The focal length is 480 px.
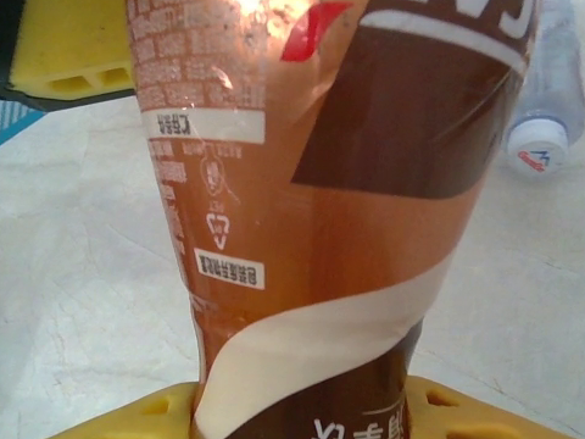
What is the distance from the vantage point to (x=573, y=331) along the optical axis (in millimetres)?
242

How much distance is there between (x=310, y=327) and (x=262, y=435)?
0.018m

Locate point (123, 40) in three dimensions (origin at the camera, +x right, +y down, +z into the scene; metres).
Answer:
(-0.042, -0.044, 0.119)

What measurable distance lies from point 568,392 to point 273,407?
0.715 feet

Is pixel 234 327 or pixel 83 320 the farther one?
pixel 83 320

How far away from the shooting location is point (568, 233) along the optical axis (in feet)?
0.908

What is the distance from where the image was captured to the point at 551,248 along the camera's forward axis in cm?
27.4

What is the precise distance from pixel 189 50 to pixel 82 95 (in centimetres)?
9.3

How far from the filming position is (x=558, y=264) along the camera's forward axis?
0.266 meters

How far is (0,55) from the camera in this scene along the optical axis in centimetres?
11.6

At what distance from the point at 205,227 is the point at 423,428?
0.142ft

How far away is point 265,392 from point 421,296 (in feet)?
0.079

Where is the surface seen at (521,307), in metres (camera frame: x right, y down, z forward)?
(0.123, 0.048, 0.257)

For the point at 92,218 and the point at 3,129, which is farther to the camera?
the point at 3,129

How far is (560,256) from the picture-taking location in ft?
0.882

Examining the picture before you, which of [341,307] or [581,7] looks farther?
[581,7]

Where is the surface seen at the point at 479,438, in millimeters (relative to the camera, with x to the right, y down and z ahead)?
(28, 32, 70)

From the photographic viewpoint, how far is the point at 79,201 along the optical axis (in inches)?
16.71

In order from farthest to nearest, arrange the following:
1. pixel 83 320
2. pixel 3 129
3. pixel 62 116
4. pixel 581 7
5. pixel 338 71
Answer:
pixel 3 129, pixel 62 116, pixel 581 7, pixel 83 320, pixel 338 71

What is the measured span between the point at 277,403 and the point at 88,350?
0.970ft

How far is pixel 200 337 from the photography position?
0.232 ft

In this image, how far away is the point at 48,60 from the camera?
0.117m

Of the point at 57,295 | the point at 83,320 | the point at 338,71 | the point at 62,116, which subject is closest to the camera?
the point at 338,71
